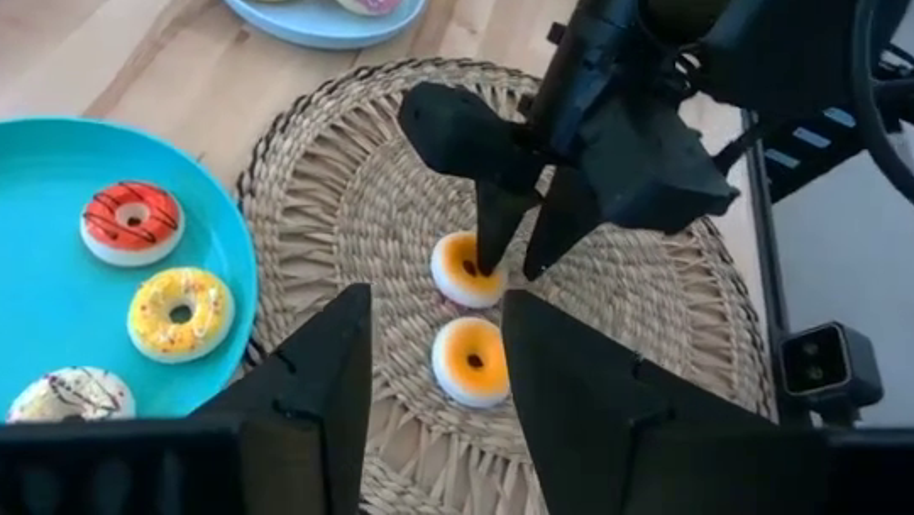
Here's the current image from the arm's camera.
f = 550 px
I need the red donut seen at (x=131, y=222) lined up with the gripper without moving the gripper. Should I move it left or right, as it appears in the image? right
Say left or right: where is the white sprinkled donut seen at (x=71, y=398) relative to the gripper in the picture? left
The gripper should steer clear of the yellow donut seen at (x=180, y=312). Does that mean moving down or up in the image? up
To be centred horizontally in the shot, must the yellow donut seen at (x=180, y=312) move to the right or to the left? right
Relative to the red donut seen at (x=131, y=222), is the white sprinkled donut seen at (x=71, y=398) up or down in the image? down
